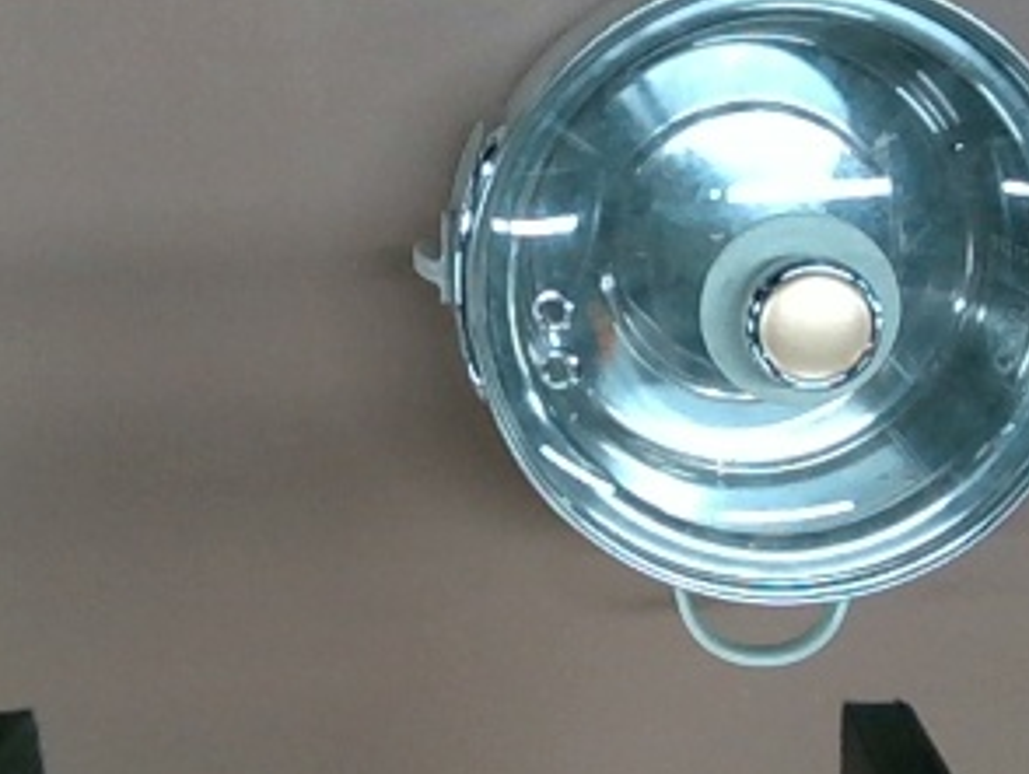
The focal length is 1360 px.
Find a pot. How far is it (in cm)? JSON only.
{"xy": [771, 264], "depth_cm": 46.6}
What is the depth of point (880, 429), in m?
0.572
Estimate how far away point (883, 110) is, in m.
0.572
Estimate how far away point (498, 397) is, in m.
0.515
